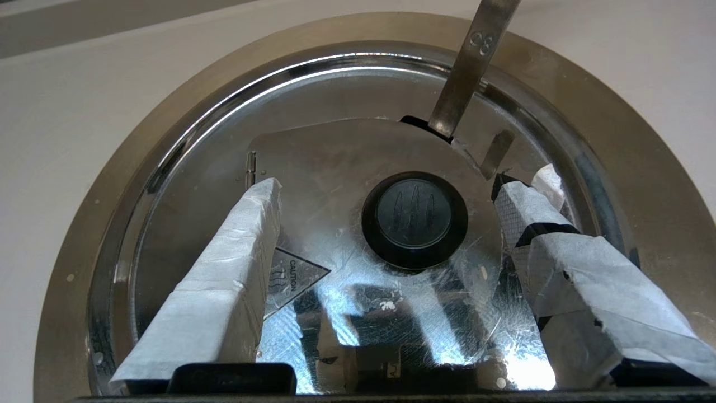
<question>What depth would a depth sensor at the camera report for point (456, 85) (cm)?</question>
<answer>15.3 cm.</answer>
<question>Quick one: depth of the stainless lid at (335, 151) (cm)?</question>
<answer>17.3 cm.</answer>
<question>Need depth of point (658, 270) from the camera. Give it in cm.</question>
<answer>12.5 cm.</answer>
